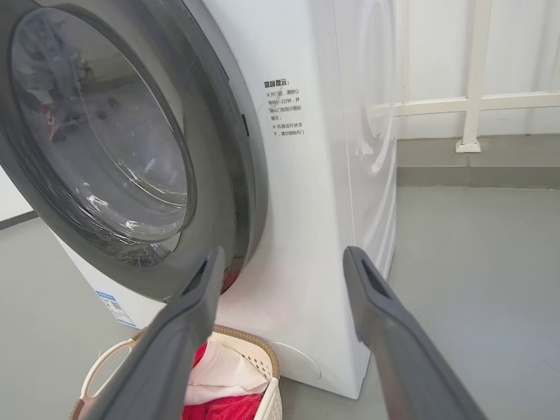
Behind the point at (307, 44), at a greater camera distance, sits the point at (435, 187), by 83.2 cm.
The estimated depth of the point at (219, 117) from the camera is 25.7 cm.
The distance from the camera to the point at (13, 256) is 130.8 cm.
The point at (555, 68) lies at a distance from the point at (13, 256) of about 219.1 cm.
In the real scene, the point at (307, 44) and the point at (153, 232) are separated by 35.8 cm, point to point.
Out of the point at (153, 232) and the point at (555, 68), closest to the camera is the point at (153, 232).
The camera sees the point at (95, 325) at a depth of 80.0 cm.
The distance separating the point at (219, 117) and the point at (435, 187) is roughly 100.3 cm.
